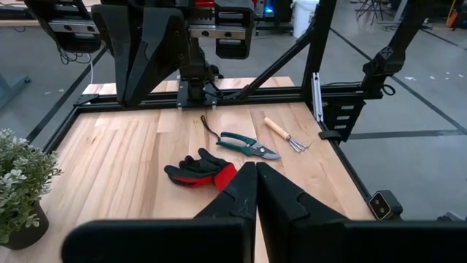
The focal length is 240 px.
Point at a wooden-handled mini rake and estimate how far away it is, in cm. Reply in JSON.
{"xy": [299, 147], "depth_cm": 62.9}
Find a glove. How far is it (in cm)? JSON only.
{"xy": [206, 171], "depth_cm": 49.9}
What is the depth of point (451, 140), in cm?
198.8
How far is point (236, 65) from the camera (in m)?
3.059
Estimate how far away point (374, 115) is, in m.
2.248
